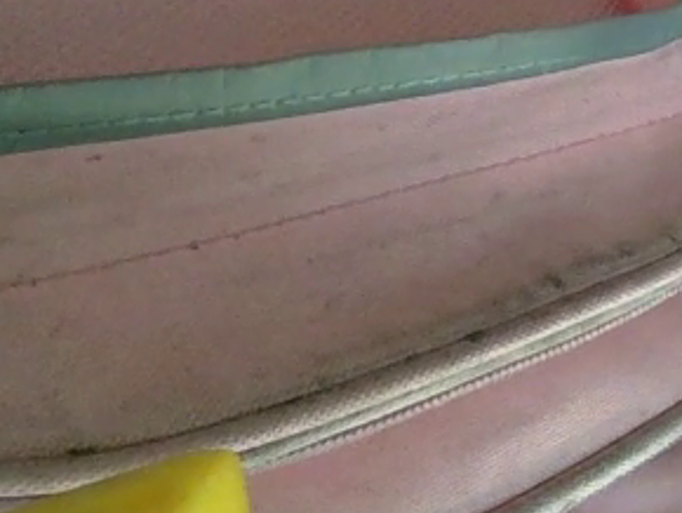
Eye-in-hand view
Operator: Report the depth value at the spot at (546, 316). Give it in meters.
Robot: 0.160 meters.
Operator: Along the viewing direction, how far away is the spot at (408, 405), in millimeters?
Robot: 149 millimeters.
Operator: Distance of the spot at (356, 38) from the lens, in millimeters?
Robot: 178 millimeters.
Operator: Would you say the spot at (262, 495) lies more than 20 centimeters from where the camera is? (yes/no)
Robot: No.
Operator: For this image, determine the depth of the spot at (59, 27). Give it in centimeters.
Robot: 15.7 centimeters.
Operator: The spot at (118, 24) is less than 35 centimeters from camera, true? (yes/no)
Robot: Yes.
